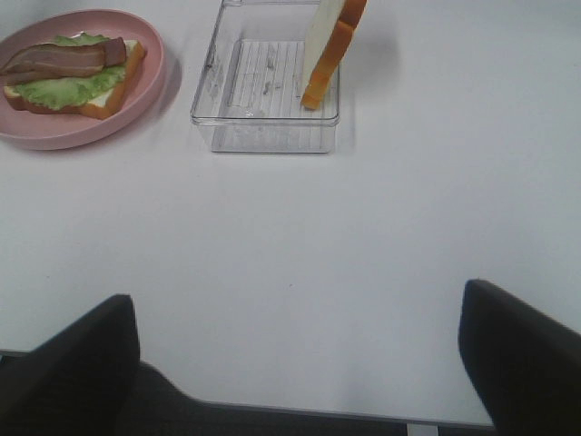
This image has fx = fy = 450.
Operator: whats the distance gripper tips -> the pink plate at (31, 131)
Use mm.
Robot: About 434mm.
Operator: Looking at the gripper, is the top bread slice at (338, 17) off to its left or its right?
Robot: Right.
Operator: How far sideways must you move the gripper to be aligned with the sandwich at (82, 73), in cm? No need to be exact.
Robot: Left by 20cm.
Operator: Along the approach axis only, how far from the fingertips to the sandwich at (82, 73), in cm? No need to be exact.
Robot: About 37cm.
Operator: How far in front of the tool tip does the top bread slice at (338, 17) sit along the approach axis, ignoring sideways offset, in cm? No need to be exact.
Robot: About 30cm.
